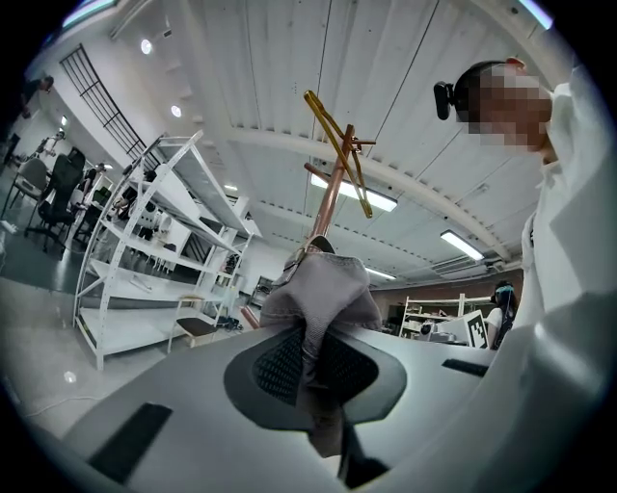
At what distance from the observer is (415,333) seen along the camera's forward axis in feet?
10.71

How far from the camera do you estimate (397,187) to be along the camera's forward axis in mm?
1643

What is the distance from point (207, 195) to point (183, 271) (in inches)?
139.62

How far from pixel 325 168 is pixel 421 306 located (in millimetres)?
4573

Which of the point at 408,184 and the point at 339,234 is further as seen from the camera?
the point at 339,234

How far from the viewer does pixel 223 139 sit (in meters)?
1.67

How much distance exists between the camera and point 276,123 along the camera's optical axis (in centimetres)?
152.2

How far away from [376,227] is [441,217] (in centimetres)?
129.9

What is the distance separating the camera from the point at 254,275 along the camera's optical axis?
4.95m

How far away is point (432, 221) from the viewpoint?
2141 millimetres

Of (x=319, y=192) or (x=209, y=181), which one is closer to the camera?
(x=209, y=181)

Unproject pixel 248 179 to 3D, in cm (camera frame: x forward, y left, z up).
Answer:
(273.1, 124.1, 139.0)

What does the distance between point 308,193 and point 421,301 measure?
4.39 metres

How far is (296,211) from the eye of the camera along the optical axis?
11.266 ft

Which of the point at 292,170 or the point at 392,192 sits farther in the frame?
the point at 292,170

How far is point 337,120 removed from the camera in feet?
4.25

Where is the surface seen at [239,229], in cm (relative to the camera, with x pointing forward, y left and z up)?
(251.1, 125.8, 31.1)
